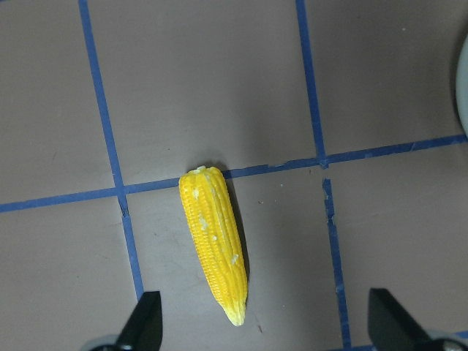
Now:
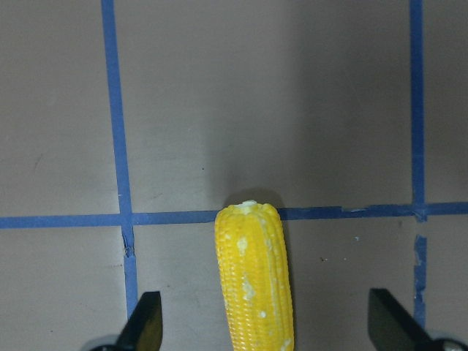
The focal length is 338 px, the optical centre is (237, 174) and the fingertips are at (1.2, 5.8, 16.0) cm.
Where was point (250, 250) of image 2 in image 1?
[201, 197]
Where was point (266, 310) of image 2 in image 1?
[217, 235]
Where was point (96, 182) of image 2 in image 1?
[96, 167]
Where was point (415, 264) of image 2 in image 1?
[325, 198]
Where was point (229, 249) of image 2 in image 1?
[188, 198]
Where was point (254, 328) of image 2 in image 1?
[211, 248]
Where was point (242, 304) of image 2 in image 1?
[201, 233]
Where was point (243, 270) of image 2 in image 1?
[198, 211]
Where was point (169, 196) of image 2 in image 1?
[148, 171]
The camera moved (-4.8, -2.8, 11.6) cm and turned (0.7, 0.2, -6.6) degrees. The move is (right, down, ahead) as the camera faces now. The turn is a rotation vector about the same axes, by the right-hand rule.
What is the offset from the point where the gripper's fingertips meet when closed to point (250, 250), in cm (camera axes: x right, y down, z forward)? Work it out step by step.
Same point in image 1: (201, 197)
Lens distortion: small
Without the rotation = (201, 197) rotated by (-0.7, -0.2, 6.6) degrees = (197, 197)
Shift in x = 197 - 250 = -53 px
Pixels from centre = 197 - 237 = -40 px
Depth = (focal length · move right - pixels from centre · move ahead) / shift = (338 · (-4.8) - (-40) · 11.6) / (-53) = (-1622.4 - (-464)) / (-53) = -1158.4 / (-53) = 21.9 cm
Right of the camera = (x - centre x) · depth / focal length = (250 - 237) · 21.9 / 338 = 0.8 cm
Down from the camera = (y - centre y) · depth / focal length = (250 - 174) · 21.9 / 338 = 4.9 cm
From the fingertips = (right, down, depth) - fingertips = (0.8, 4.9, 21.9) - (1.2, 5.8, 16.0) = (-0.4, -0.9, 5.9) cm
Would the fingertips close on that exact spot? no
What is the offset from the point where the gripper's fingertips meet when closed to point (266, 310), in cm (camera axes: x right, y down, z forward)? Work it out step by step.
Same point in image 1: (217, 235)
Lens distortion: small
Without the rotation = (217, 235) rotated by (-0.7, -0.2, 6.6) degrees = (209, 236)
Shift in y = 236 - 310 = -74 px
Pixels from centre = 236 - 174 = 62 px
Depth = (focal length · move down - pixels from centre · move ahead) / shift = (338 · (-2.8) - 62 · 11.6) / (-74) = (-946.4 - 719.2) / (-74) = -1665.6 / (-74) = 22.5 cm
Right of the camera = (x - centre x) · depth / focal length = (266 - 237) · 22.5 / 338 = 1.9 cm
Down from the camera = (y - centre y) · depth / focal length = (310 - 174) · 22.5 / 338 = 9.1 cm
From the fingertips = (right, down, depth) - fingertips = (1.9, 9.1, 22.5) - (1.2, 5.8, 16.0) = (0.7, 3.3, 6.5) cm
Would the fingertips close on that exact spot? no
